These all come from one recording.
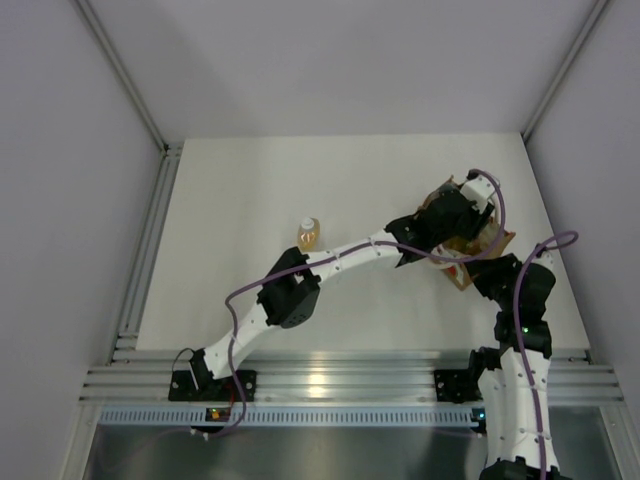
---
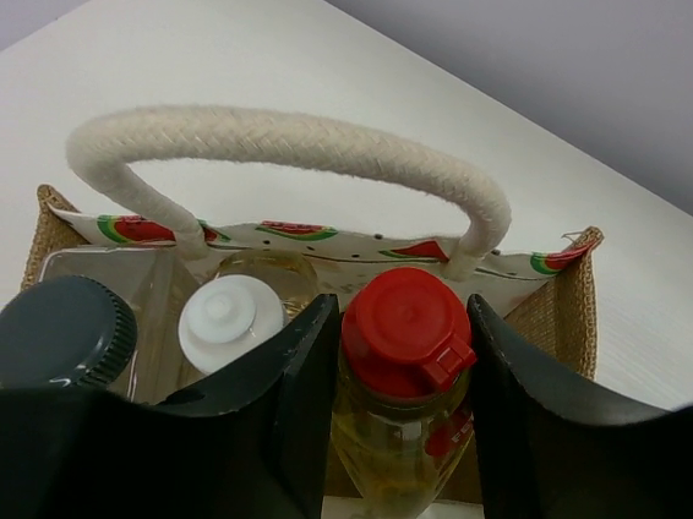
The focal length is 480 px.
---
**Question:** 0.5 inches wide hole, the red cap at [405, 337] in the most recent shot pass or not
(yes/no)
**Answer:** no

